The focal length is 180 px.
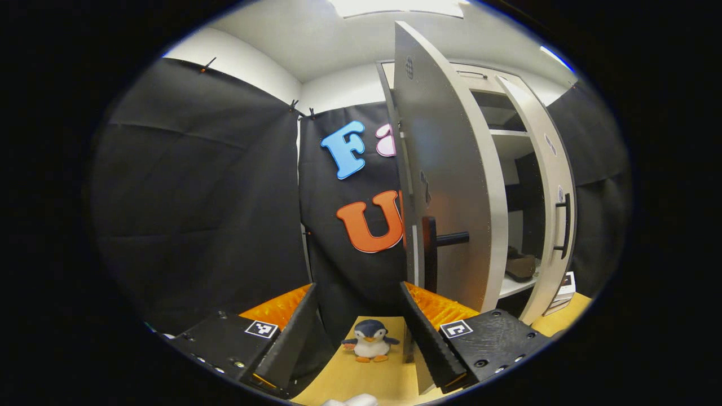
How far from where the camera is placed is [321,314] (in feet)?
3.375

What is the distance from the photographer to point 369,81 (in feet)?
4.870

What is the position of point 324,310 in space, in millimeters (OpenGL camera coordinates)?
(-242, -828, -1027)

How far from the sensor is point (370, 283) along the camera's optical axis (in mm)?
994

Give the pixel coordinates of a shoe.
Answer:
[519, 265]

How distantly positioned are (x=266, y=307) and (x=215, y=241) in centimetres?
64.6

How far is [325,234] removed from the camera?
3.421 ft

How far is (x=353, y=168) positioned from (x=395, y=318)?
1034 mm

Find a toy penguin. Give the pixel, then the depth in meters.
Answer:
(369, 341), 0.465 meters

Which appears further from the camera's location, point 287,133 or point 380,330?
point 287,133

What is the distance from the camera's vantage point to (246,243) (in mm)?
649

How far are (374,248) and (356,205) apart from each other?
0.982 ft

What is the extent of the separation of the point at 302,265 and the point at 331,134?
929mm

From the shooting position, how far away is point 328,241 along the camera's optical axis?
3.412 feet

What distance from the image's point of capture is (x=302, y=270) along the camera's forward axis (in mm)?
962

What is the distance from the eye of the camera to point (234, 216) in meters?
0.615

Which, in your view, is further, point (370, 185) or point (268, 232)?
point (370, 185)

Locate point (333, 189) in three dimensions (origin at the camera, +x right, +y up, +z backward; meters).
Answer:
(-0.154, 0.103, -1.054)

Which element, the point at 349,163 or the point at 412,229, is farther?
the point at 349,163
